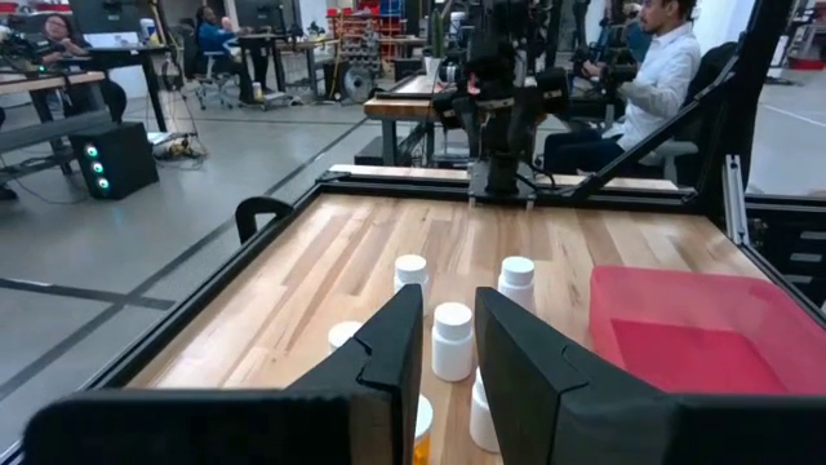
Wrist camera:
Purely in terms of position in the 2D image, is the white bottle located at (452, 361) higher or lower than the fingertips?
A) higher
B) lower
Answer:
B
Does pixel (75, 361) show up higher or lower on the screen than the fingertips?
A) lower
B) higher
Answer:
A
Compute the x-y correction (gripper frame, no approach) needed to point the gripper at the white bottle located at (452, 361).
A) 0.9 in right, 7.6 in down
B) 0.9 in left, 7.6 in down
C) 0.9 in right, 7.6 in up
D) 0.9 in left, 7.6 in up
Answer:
A
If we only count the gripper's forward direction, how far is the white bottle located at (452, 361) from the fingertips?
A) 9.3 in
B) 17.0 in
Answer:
A
